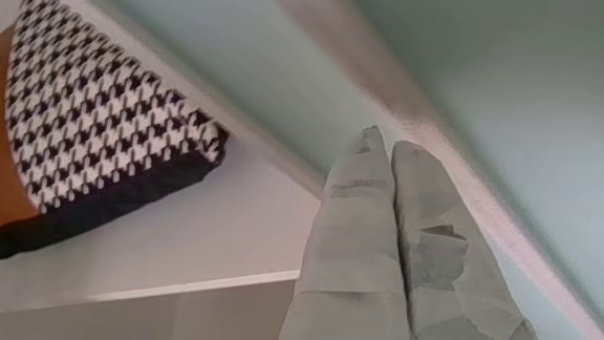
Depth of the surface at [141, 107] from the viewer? Around 546 mm
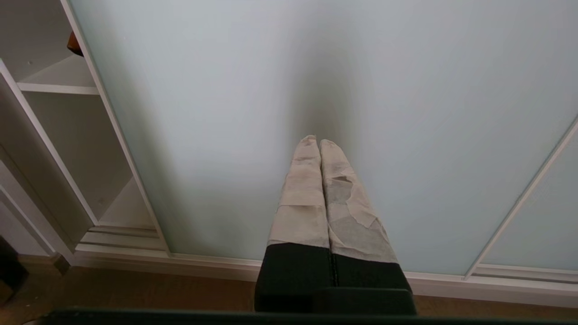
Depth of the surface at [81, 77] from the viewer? Around 628 mm
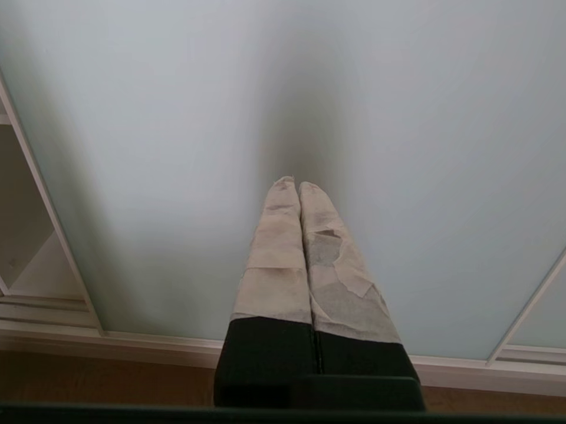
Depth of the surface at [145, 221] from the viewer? Around 594 mm
